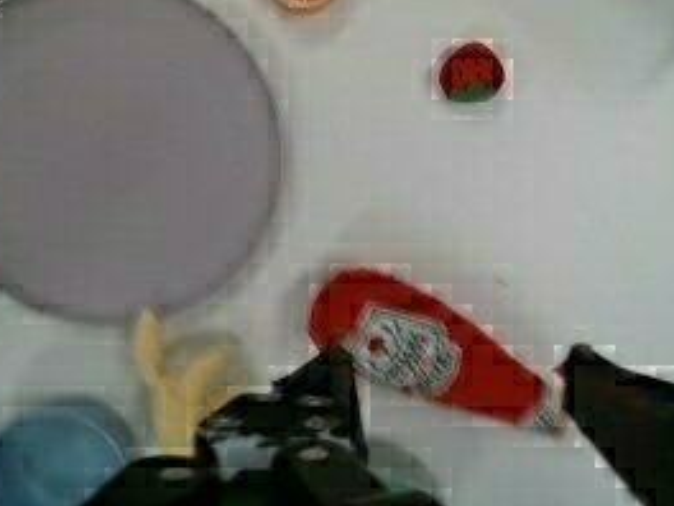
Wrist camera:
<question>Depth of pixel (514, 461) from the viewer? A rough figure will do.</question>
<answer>About 23 inches</answer>
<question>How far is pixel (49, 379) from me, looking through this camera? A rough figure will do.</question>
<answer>About 22 inches</answer>
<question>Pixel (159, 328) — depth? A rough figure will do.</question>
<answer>About 22 inches</answer>
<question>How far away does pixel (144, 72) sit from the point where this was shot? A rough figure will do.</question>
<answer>About 22 inches</answer>
